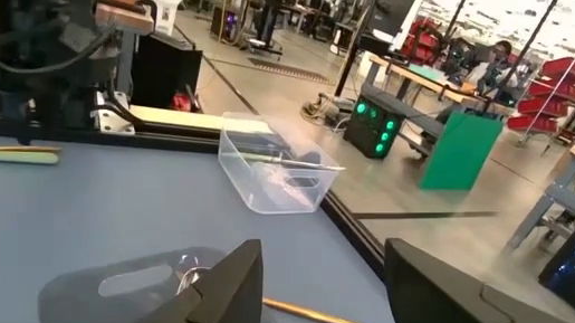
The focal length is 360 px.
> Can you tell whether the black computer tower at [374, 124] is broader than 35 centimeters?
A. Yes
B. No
A.
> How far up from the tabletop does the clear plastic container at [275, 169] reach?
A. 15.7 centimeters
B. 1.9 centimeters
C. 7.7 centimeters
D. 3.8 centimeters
C.
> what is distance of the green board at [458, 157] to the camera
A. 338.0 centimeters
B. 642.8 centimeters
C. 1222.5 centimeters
A.
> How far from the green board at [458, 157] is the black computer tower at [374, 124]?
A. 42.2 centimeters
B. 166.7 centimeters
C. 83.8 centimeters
C.
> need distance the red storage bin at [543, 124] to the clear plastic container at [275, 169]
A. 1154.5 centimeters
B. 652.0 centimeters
B.
